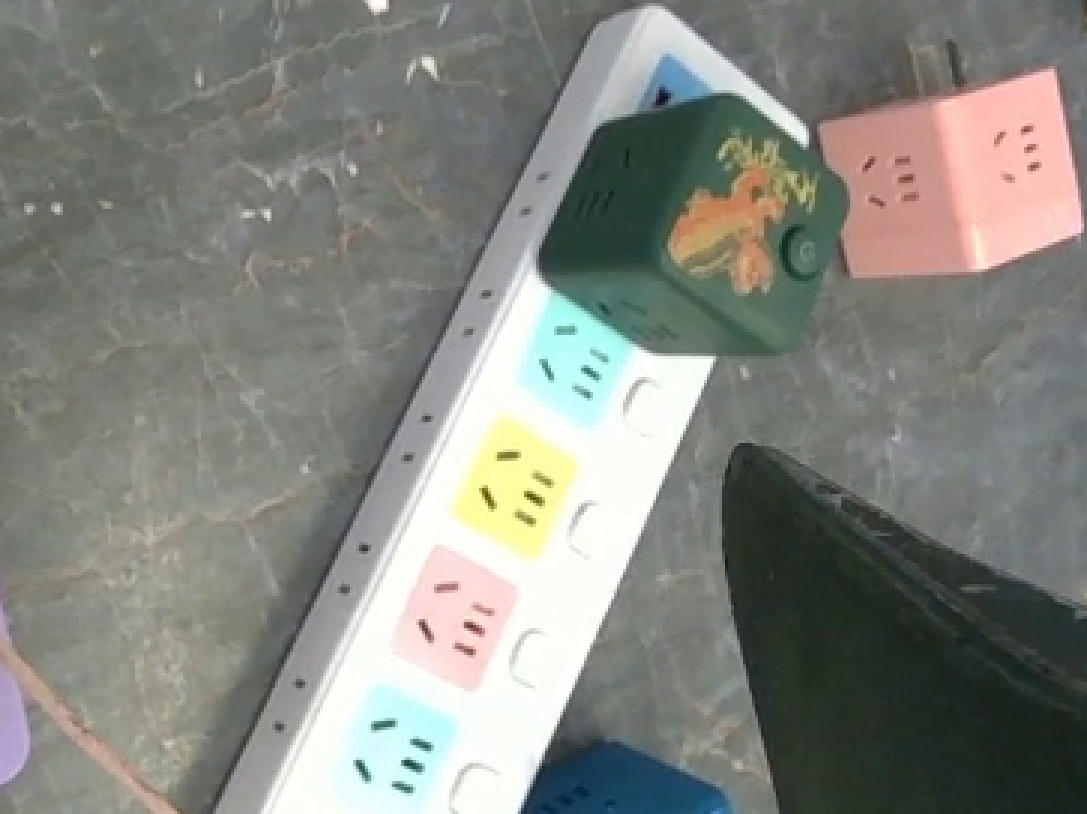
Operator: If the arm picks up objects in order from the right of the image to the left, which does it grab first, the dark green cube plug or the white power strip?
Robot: the dark green cube plug
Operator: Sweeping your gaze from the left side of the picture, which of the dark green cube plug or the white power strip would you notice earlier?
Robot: the white power strip
